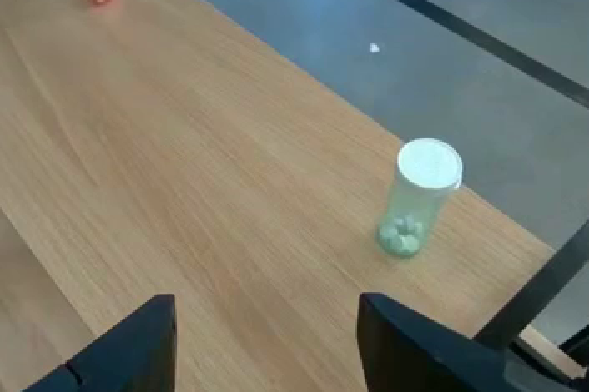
[INFO] estimated width of the white cap at <426, 162>: 2.5 centimetres
[INFO] distance from camera to the white cap at <426, 162>: 22.4 centimetres
